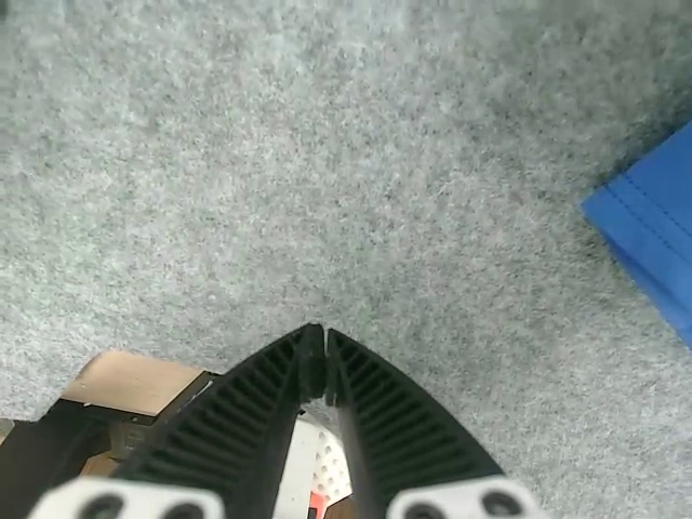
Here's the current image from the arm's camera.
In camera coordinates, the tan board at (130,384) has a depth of 0.259m.
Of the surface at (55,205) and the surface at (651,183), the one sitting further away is the surface at (55,205).
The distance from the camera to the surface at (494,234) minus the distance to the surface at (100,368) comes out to -0.063m.
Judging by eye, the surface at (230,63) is 0.164m from the camera.
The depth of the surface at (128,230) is 0.200m.
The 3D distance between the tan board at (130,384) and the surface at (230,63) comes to 0.180m.
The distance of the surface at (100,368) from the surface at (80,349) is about 0.028m.
